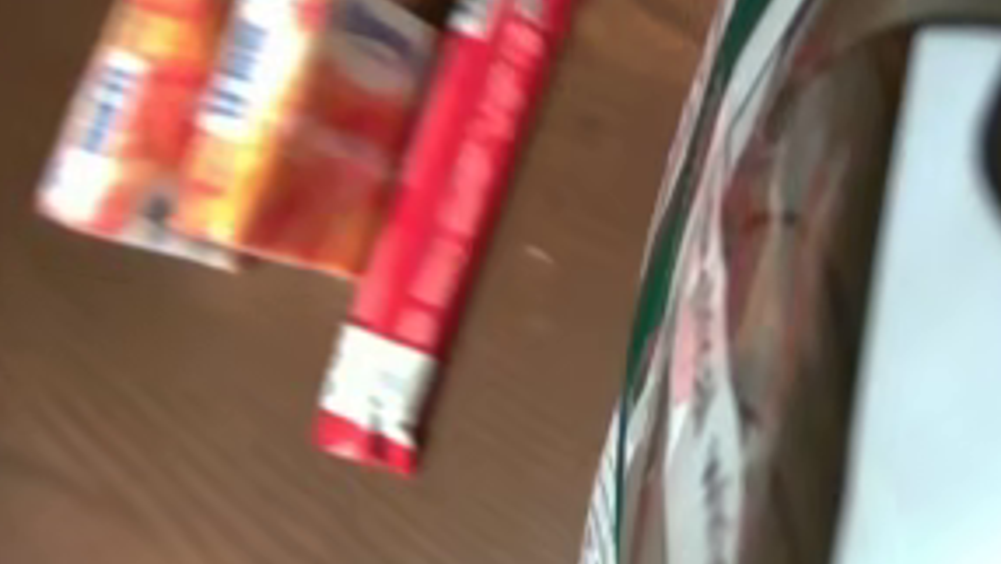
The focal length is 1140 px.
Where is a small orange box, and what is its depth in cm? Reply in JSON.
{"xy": [327, 54], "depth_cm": 27.9}
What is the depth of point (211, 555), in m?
0.330
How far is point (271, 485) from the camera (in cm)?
32.3
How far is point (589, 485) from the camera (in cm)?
27.2
